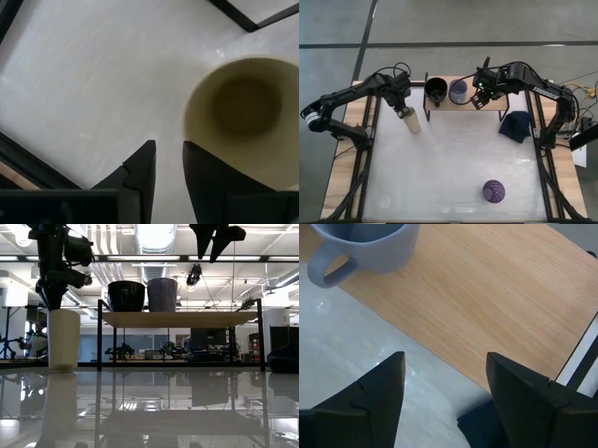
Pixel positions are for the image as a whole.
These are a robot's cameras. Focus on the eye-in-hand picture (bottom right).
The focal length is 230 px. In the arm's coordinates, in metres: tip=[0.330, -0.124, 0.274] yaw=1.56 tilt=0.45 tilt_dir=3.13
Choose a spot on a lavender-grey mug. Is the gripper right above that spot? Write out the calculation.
Lavender-grey mug: pixel (362, 226)
Going straight down, the gripper lands at: (438, 351)
Gap right in the picture ≈ -0.081 m
Gap up in the picture ≈ 0.131 m
Picture right, in the arm's axes = (cos(yaw), sin(yaw)) = (cos(1.56), sin(1.56)) = (0.011, 1.000)
Picture up, in the arm's axes = (-sin(yaw), cos(yaw)) = (-1.000, 0.011)
Move = gap right × picture right + gap up × picture up = -0.081 × (0.011, 1.000) + 0.131 × (-1.000, 0.011) = (-0.132, -0.080) m
New position = tip + move = (0.330, -0.124) + (-0.132, -0.080) = (0.198, -0.204) m
Length of the move = √((-0.132)² + (-0.080)²) = 0.154 m
Lined up (within 0.02 m)? 0.154 ≥ 0.02, so no
